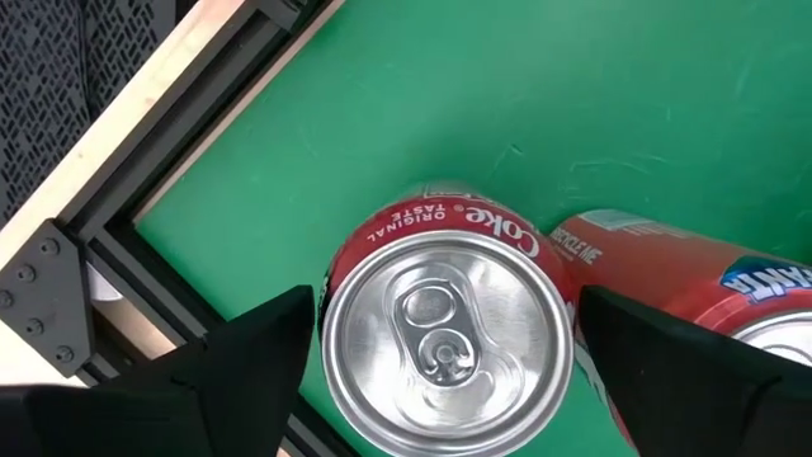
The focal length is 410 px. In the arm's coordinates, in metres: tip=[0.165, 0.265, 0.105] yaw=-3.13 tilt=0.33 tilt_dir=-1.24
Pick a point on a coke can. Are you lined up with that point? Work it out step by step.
Coke can: at (442, 333)
Going straight down, the gripper lands at: (447, 303)
Gap right in the image ≈ -0.001 m
Gap up in the image ≈ -0.003 m
Image right, in the arm's axes = (cos(yaw), sin(yaw)) = (cos(-3.13), sin(-3.13)) = (-1.000, -0.012)
Image up, in the arm's axes = (-sin(yaw), cos(yaw)) = (0.012, -1.000)
Move = gap right × image right + gap up × image up = -0.001 × (-1.000, -0.012) + (-0.003) × (0.012, -1.000) = (0.001, 0.003) m
Target = tip + move = (0.165, 0.265) + (0.001, 0.003) = (0.166, 0.268) m
Distance to move = √(0.001² + 0.003²) = 0.003 m
Lined up (within 0.02 m)? 0.003 < 0.02, so yes
